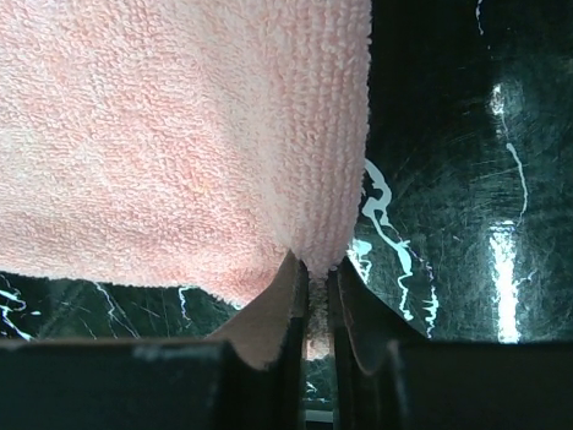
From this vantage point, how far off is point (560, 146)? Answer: About 12.6 cm.
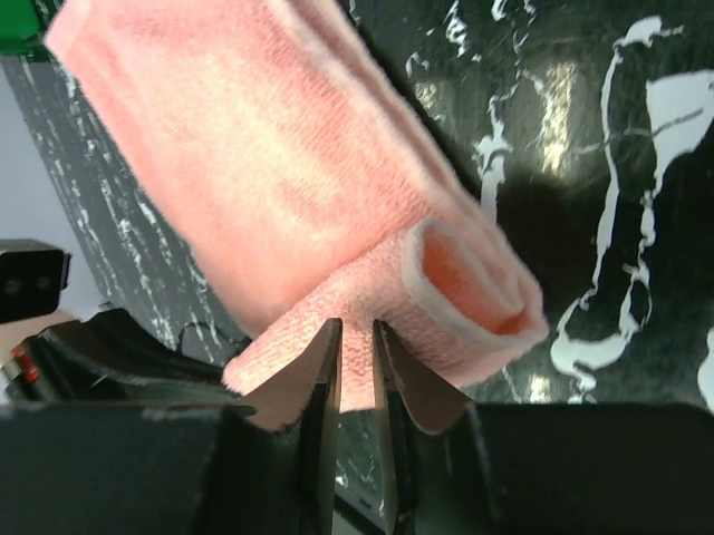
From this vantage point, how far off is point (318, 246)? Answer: About 17.9 cm.
